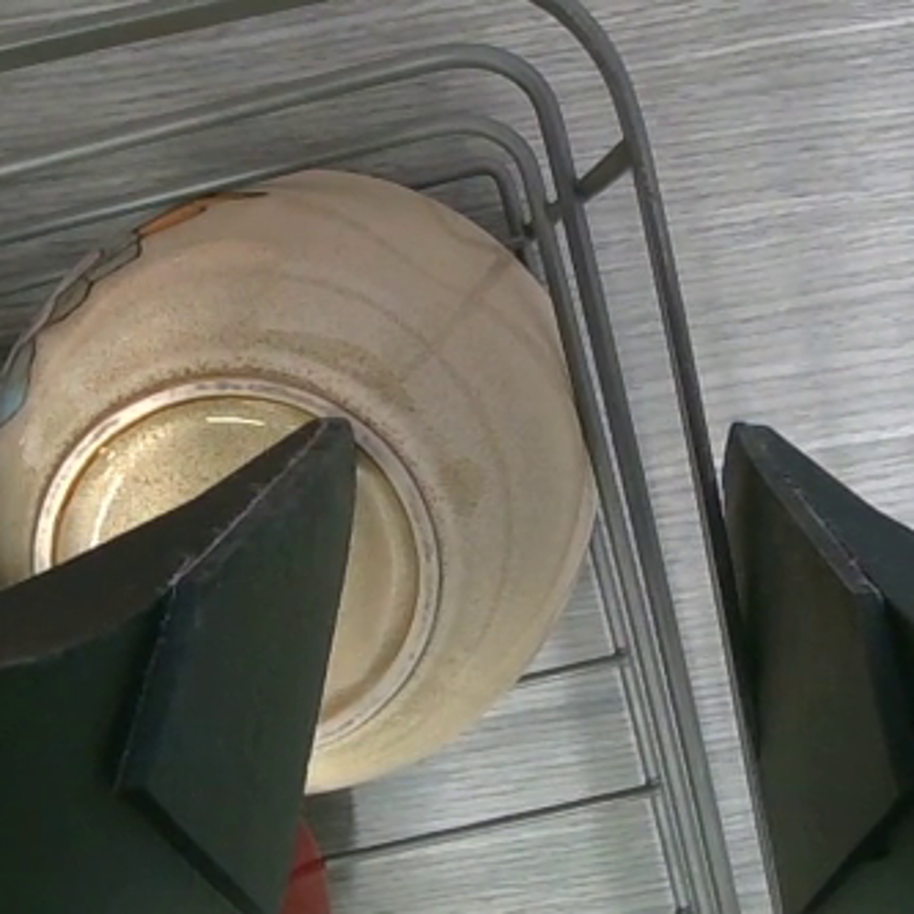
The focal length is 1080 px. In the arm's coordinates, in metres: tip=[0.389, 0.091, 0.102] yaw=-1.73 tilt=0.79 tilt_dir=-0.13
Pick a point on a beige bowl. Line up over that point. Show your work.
Beige bowl: pixel (465, 352)
Spot straight below the gripper: (534, 432)
Offset right in the picture ≈ -0.010 m
Offset up in the picture ≈ 0.013 m
Picture right, in the arm's axes = (cos(yaw), sin(yaw)) = (cos(-1.73), sin(-1.73)) = (-0.159, -0.987)
Picture up, in the arm's axes = (-sin(yaw), cos(yaw)) = (0.987, -0.159)
Move = offset right * picture right + offset up * picture up = -0.010 * (-0.159, -0.987) + 0.013 * (0.987, -0.159) = (0.014, 0.008) m
Goal = tip + move = (0.389, 0.091) + (0.014, 0.008) = (0.403, 0.099) m
Distance to move = sqrt(0.014^2 + 0.008^2) = 0.016 m
Lined up before moving (within 0.02 m)? 0.016 < 0.02, so yes
